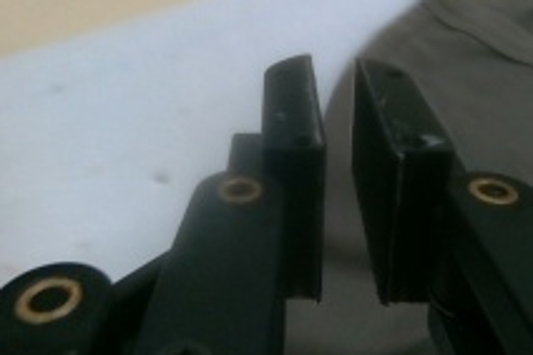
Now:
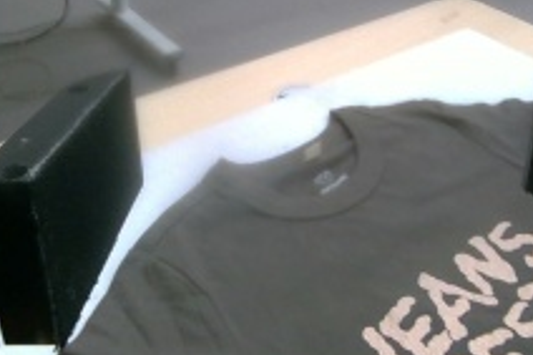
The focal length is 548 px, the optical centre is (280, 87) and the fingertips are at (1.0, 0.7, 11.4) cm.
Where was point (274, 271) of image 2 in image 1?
[528, 136]
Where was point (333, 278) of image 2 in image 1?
out of view
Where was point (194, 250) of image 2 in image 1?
[417, 94]
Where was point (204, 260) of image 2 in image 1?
[431, 109]
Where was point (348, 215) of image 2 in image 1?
out of view
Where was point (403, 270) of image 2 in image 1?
out of view
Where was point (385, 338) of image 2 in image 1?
out of view
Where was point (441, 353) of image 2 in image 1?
out of view
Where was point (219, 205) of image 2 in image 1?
[444, 37]
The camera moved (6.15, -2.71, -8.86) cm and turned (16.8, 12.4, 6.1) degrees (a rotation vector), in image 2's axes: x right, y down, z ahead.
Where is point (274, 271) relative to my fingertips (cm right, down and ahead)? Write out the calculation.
In image 1: (528, 136)
Lens distortion: small
Corrected for the turn = (528, 136) rotated by (-16.8, -12.4, -6.1) degrees = (418, 276)
Disparity in x = 418 - 274 = 144 px
Pixels from centre = 418 - 280 = 138 px
Depth = (focal length × move right - pixels from centre × move ahead) / disparity = (548 × 6.15 - 138 × (-8.86)) / 144 = (3370.2 - (-1222.68)) / 144 = 4592.88 / 144 = 31.9 cm
Right of the camera = (x - centre x) × depth / focal length = (274 - 280) × 31.9 / 548 = -0.3 cm
Down from the camera = (y - centre y) × depth / focal length = (271 - 87) × 31.9 / 548 = 10.7 cm
Offset = (right, down, depth) - fingertips = (-0.3, 10.7, 31.9) - (1.0, 0.7, 11.4) = (-1.3, 10.0, 20.5) cm
Is that point where the fingertips would close? no
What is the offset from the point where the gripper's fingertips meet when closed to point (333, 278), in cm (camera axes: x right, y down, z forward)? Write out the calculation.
In image 1: out of view, so can't triangulate
Depth ≈ 31.6 cm
Right of the camera = (x - centre x) × depth / focal length = (333 - 280) × 31.6 / 548 = 3.1 cm
Down from the camera = (y - centre y) × depth / focal length = (278 - 87) × 31.6 / 548 = 11.0 cm
Offset = (right, down, depth) - fingertips = (3.1, 11.0, 31.6) - (1.0, 0.7, 11.4) = (2.1, 10.3, 20.2) cm
Is that point where the fingertips would close? no
